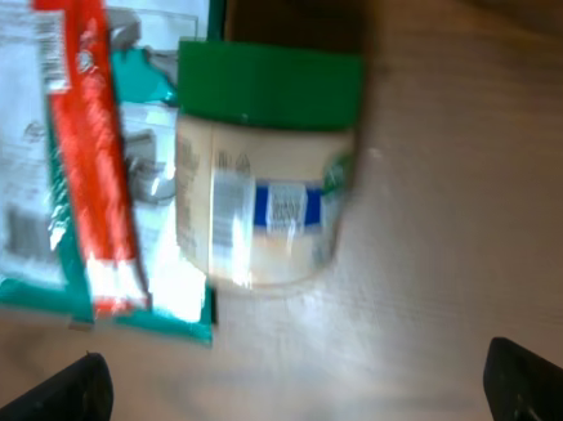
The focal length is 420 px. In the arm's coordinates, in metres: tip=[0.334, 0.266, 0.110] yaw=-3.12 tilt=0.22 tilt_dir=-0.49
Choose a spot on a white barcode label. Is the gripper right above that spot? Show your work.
White barcode label: pixel (232, 186)
Where the gripper would land: (321, 271)
Gap right in the picture ≈ -0.028 m
Gap up in the picture ≈ 0.034 m
Picture right, in the arm's axes = (cos(yaw), sin(yaw)) = (cos(-3.12), sin(-3.12)) = (-1.000, -0.022)
Picture up, in the arm's axes = (-sin(yaw), cos(yaw)) = (0.022, -1.000)
Move = gap right · picture right + gap up · picture up = -0.028 · (-1.000, -0.022) + 0.034 · (0.022, -1.000) = (0.029, -0.033) m
Goal = tip + move = (0.334, 0.266) + (0.029, -0.033) = (0.363, 0.233) m
Length of the move = √(0.029² + (-0.033)²) = 0.044 m
Lined up (within 0.02 m)? 0.044 ≥ 0.02, so no
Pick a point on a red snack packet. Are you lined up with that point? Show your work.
Red snack packet: pixel (72, 27)
Where the gripper would land: (321, 271)
Gap right in the picture ≈ -0.112 m
Gap up in the picture ≈ 0.089 m
Picture right, in the arm's axes = (cos(yaw), sin(yaw)) = (cos(-3.12), sin(-3.12)) = (-1.000, -0.022)
Picture up, in the arm's axes = (-sin(yaw), cos(yaw)) = (0.022, -1.000)
Move = gap right · picture right + gap up · picture up = -0.112 · (-1.000, -0.022) + 0.089 · (0.022, -1.000) = (0.114, -0.087) m
Goal = tip + move = (0.334, 0.266) + (0.114, -0.087) = (0.448, 0.179) m
Length of the move = √(0.114² + (-0.087)²) = 0.143 m
Lined up (within 0.02 m)? 0.143 ≥ 0.02, so no
